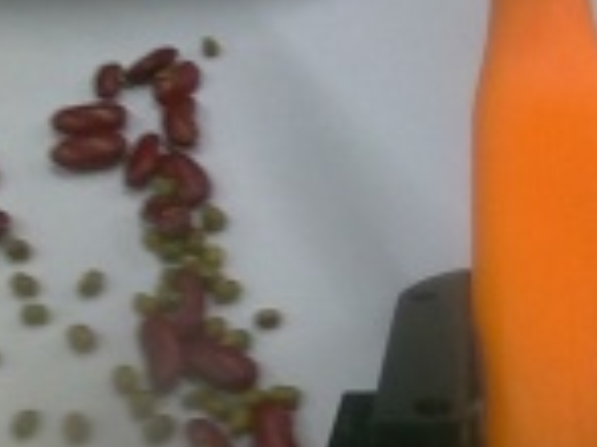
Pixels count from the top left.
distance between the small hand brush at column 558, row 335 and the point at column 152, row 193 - 14 cm
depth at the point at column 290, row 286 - 18 cm
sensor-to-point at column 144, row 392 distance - 17 cm
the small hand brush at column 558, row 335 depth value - 7 cm
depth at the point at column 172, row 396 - 17 cm
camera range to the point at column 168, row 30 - 24 cm
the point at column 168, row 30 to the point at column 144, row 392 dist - 11 cm
